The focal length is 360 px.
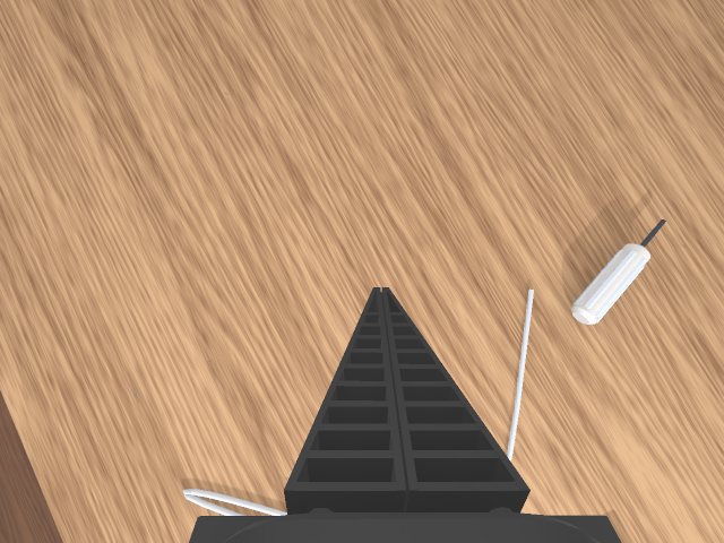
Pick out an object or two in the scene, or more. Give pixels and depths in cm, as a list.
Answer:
- screwdriver (612,281): 26.2 cm

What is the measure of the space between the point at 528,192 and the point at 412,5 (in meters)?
0.189

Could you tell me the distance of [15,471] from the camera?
83.3 centimetres

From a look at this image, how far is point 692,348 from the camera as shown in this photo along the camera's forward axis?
27.7 centimetres

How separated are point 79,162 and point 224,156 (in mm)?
108

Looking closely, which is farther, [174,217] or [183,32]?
[183,32]

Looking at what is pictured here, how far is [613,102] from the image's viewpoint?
0.303m

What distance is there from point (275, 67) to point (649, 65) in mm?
320

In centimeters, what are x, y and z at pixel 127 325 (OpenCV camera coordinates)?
(-16.9, 3.9, 25.9)

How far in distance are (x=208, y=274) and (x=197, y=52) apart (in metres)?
0.182

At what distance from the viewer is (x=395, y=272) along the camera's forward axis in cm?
27.4

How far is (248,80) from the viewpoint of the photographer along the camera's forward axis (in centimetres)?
29.0

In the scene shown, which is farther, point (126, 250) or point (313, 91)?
point (313, 91)

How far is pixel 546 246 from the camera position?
0.927 feet

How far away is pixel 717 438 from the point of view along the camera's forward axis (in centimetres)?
26.8

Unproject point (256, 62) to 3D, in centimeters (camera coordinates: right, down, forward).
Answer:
(-8.6, -17.0, 29.2)

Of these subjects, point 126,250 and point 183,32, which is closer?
point 126,250

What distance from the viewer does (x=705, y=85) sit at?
310 millimetres
